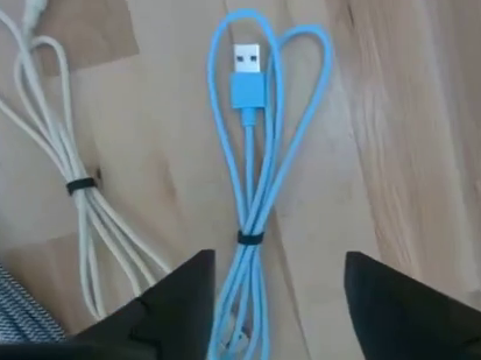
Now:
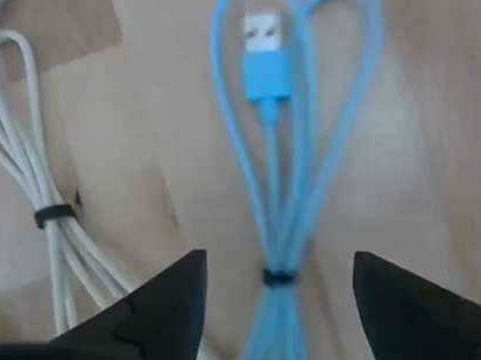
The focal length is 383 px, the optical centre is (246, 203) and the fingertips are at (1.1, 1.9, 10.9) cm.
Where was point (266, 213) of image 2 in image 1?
[243, 193]
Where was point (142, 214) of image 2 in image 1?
[148, 186]
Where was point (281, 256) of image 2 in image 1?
[252, 224]
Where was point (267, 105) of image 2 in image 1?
[247, 113]
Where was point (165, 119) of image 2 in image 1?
[170, 117]
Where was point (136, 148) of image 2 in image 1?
[146, 137]
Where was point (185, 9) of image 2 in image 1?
[190, 34]
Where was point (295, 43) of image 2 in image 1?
[270, 66]
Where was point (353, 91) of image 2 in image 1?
[310, 106]
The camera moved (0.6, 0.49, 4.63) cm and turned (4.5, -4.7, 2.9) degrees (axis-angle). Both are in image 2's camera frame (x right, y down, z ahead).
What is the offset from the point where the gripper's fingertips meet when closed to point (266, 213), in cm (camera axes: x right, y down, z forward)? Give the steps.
Match in image 1: (243, 193)
Lens distortion: small
With the camera's turn undone = (243, 193) rotated by (-4.5, 4.7, -2.9) degrees = (275, 222)
Parallax in x = 275 - 266 = 9 px, too small to triangulate
Depth ≈ 12.8 cm
Right of the camera = (x - centre x) · depth / focal length = (266 - 246) · 12.8 / 383 = 0.7 cm
Down from the camera = (y - centre y) · depth / focal length = (213 - 203) · 12.8 / 383 = 0.3 cm
Offset = (right, down, depth) - fingertips = (0.7, 0.3, 12.8) - (1.1, 1.9, 10.9) = (-0.4, -1.6, 1.9) cm
Would closing now pinch that exact spot? no
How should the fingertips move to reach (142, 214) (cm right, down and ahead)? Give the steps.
Match in image 1: (148, 186)
Lens distortion: small
With the camera's turn undone = (148, 186) rotated by (-4.5, 4.7, -2.9) degrees = (181, 220)
Parallax in x = 181 - 142 = 39 px
Pixels from centre = 181 - 246 = -65 px
Depth = (focal length · move right - pixels from centre · move ahead) / parallax = (383 · 0.6 - (-65) · 4.63) / 39 = (229.8 - (-300.95)) / 39 = 530.75 / 39 = 13.6 cm
Right of the camera = (x - centre x) · depth / focal length = (142 - 246) · 13.6 / 383 = -3.7 cm
Down from the camera = (y - centre y) · depth / focal length = (214 - 203) · 13.6 / 383 = 0.4 cm
Offset = (right, down, depth) - fingertips = (-3.7, 0.4, 13.6) - (1.1, 1.9, 10.9) = (-4.8, -1.5, 2.7) cm
Would closing now pinch that exact spot? no
